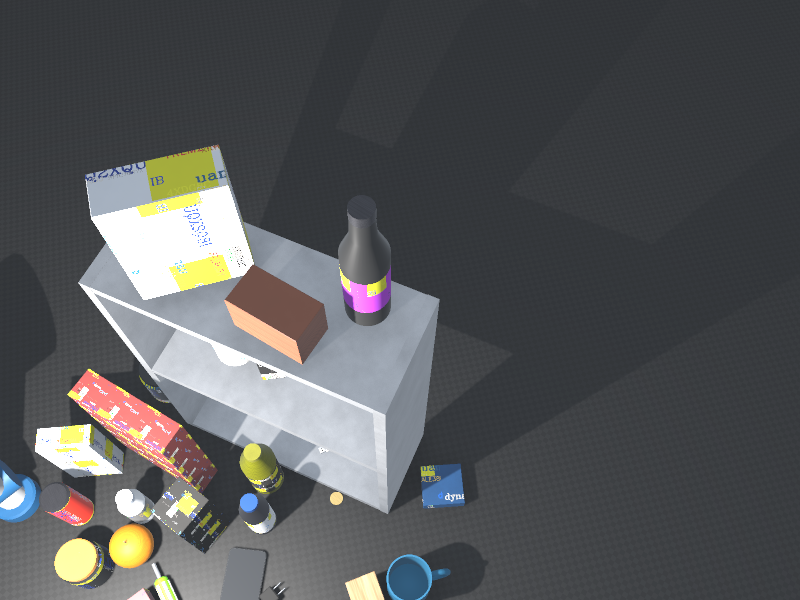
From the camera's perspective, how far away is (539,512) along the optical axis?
1502 mm

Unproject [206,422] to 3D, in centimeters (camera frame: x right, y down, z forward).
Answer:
(-38.1, 24.1, 155.8)

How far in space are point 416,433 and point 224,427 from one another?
39.7 centimetres

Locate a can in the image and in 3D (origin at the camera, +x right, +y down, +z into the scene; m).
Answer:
(66, 503), at (-0.580, 0.354, 1.374)

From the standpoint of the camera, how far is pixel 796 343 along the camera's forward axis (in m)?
1.66

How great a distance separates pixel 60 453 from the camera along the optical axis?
1379 mm

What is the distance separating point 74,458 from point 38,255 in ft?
1.79

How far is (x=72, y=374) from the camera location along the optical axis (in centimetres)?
161.7

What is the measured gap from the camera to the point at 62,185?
1.82 m

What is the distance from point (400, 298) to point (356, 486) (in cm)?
60.5

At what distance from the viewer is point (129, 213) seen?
2.798 feet

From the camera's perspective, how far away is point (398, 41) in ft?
6.64

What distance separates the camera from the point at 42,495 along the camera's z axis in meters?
1.38

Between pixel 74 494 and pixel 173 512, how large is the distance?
22.7cm

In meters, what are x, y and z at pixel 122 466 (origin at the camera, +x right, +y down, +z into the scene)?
(-0.537, 0.322, 1.530)

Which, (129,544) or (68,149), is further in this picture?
(68,149)

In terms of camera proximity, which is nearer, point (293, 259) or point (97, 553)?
point (293, 259)

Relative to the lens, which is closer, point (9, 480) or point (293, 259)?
point (293, 259)

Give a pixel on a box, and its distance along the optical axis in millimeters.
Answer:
(79, 450), 1374 millimeters
